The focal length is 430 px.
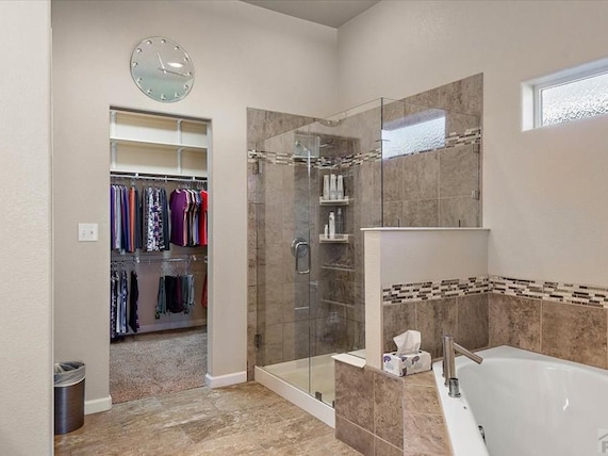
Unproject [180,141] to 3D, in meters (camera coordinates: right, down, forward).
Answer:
(-1.37, -0.96, 4.75)

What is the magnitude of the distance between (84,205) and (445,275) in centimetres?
234

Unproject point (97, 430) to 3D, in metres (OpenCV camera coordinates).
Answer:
(-1.24, 1.22, 2.56)

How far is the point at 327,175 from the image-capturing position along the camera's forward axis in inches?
128

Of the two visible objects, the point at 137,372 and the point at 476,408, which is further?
the point at 137,372

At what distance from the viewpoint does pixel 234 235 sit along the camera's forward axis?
3.39 meters

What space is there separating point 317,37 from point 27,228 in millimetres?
3108

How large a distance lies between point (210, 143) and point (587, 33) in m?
2.47

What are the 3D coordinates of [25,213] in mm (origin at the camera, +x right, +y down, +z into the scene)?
(-1014, -52, 1548)

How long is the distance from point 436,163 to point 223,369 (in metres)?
2.21

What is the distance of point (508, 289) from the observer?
8.66 ft

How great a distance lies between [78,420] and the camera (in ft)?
8.48

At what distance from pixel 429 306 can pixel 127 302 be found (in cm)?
337

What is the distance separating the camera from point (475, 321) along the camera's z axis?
8.70 feet

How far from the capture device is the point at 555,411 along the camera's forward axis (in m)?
2.01

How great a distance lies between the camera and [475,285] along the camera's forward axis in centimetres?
267

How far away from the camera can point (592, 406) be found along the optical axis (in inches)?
76.6

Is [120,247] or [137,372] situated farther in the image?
[120,247]

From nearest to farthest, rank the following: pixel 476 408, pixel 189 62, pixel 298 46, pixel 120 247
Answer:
pixel 476 408 < pixel 189 62 < pixel 298 46 < pixel 120 247

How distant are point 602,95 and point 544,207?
64cm

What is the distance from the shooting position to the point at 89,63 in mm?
2843

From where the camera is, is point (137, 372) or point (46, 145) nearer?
point (46, 145)

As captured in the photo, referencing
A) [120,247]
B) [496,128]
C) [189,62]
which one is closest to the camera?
[496,128]
